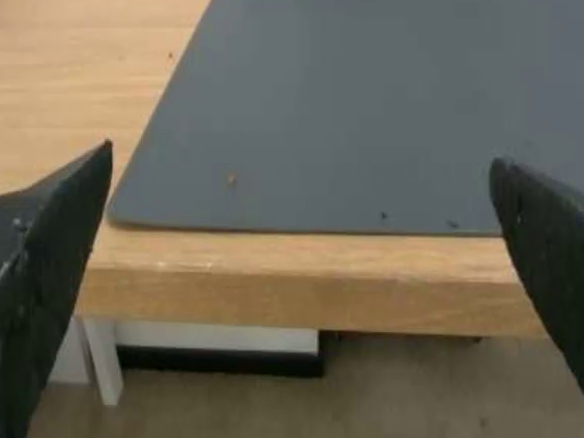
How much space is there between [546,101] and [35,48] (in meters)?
0.371

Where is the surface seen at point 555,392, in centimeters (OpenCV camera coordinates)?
(59.7, 29.3, 117.0)

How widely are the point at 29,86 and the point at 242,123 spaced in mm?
167

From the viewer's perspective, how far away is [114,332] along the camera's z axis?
3.825ft

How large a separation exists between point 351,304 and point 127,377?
1095mm

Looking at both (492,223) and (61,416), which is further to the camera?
(61,416)

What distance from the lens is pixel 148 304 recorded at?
0.718 feet

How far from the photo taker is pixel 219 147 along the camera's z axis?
0.262 metres

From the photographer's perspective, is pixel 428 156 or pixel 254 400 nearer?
pixel 428 156

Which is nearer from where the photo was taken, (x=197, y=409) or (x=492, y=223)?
(x=492, y=223)

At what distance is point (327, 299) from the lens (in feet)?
0.693

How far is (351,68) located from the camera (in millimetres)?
325

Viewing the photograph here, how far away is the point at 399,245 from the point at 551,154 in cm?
9.6

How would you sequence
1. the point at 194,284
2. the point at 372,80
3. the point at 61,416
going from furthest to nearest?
the point at 61,416 → the point at 372,80 → the point at 194,284

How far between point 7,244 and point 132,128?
8.21 inches

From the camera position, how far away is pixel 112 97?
31.3cm

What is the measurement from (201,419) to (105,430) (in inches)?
8.48

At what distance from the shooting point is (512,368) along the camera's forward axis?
1.213m

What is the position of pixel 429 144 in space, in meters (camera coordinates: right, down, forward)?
(0.071, -0.029, 0.258)

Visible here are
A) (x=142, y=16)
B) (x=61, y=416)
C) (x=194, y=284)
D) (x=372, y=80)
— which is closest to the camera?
(x=194, y=284)

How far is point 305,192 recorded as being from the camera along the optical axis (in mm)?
233

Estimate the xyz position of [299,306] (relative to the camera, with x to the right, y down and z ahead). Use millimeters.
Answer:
(3, 28, 214)

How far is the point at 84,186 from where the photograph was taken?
110mm
